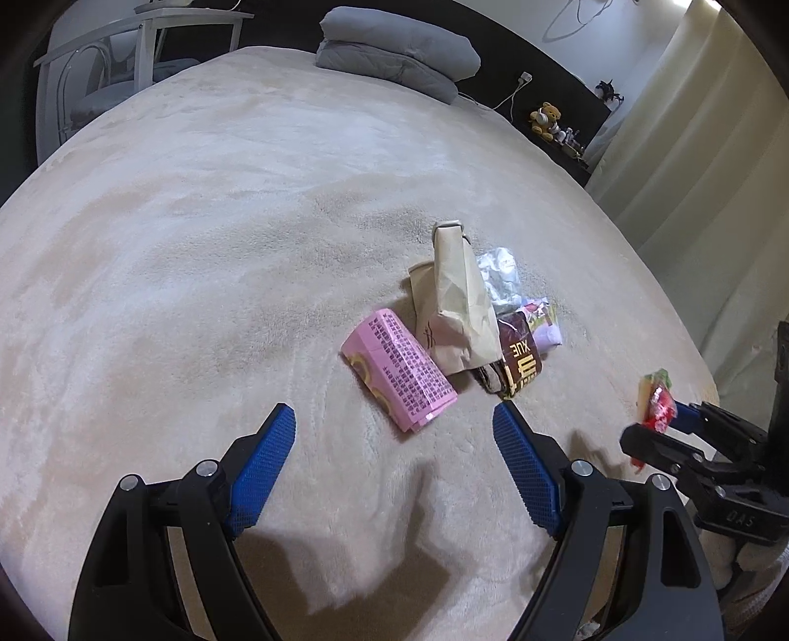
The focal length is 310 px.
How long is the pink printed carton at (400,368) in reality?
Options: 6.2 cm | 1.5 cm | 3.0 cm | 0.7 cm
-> 6.2 cm
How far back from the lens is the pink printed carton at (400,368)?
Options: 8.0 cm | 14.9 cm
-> 14.9 cm
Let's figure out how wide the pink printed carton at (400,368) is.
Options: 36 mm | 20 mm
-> 36 mm
